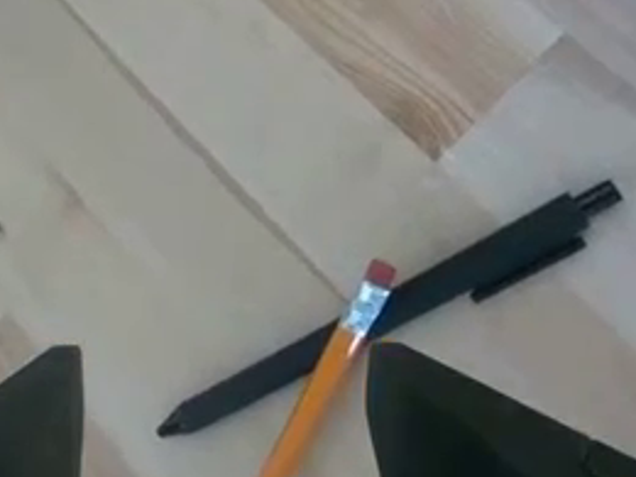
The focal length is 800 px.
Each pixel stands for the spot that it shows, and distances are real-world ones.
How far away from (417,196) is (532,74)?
0.041 m

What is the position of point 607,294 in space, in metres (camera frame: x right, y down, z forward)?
(0.067, 0.013, 0.209)

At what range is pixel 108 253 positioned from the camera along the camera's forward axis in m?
0.256

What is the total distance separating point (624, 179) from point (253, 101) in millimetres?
99

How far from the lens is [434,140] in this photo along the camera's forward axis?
222 mm

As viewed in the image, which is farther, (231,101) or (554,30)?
(231,101)

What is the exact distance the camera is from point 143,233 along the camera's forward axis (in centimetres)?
25.2

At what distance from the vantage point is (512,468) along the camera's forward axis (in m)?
0.075

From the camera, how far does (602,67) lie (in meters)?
0.208

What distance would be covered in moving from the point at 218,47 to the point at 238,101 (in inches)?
0.71

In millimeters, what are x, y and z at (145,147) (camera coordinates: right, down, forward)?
(-56, -29, 251)

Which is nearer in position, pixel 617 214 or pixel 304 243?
pixel 617 214

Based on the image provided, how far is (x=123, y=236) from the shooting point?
0.254 m

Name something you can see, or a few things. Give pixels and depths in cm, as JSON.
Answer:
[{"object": "pen", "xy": [392, 309], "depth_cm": 21.8}, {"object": "pencil", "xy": [277, 470], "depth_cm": 22.9}]

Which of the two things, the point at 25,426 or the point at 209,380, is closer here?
the point at 25,426

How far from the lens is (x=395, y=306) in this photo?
21.8cm

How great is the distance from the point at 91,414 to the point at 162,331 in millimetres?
41

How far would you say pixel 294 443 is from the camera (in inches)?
8.86
